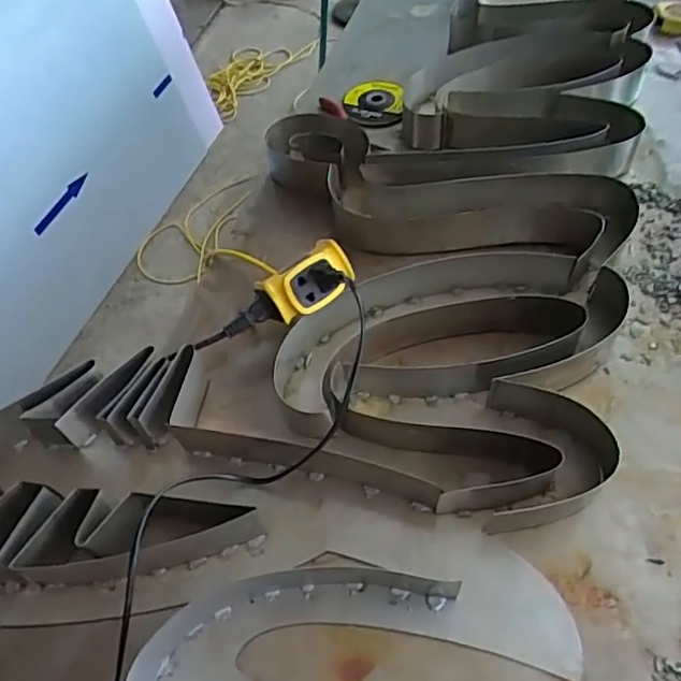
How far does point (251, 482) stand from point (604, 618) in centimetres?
28.6

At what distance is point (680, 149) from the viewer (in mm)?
714

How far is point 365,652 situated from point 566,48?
764mm

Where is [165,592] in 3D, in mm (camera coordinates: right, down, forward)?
(-135, 195, 462)

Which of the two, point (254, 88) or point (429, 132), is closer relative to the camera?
point (429, 132)

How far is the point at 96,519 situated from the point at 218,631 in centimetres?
12.4

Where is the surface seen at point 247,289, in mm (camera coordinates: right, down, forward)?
(-97, -53, 625)

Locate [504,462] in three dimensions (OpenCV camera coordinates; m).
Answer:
(0.135, 0.100, 0.492)

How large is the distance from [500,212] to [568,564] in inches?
13.94

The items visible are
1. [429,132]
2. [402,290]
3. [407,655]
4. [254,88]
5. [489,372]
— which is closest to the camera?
[407,655]

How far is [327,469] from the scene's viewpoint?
0.499 meters

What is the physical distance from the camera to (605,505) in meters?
0.472

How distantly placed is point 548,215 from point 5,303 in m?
1.921

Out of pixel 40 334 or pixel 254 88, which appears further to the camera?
pixel 254 88

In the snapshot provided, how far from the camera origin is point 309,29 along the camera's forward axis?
2.534 meters

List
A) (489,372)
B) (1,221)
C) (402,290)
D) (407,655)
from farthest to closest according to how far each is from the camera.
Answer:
1. (1,221)
2. (402,290)
3. (489,372)
4. (407,655)

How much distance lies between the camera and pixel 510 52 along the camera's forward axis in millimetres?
788

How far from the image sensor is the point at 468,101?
0.734m

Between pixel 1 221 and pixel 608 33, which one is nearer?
pixel 608 33

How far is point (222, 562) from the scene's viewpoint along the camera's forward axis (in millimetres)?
473

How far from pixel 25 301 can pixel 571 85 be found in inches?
73.57

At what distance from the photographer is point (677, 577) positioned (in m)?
0.442

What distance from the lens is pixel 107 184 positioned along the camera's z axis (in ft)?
6.286
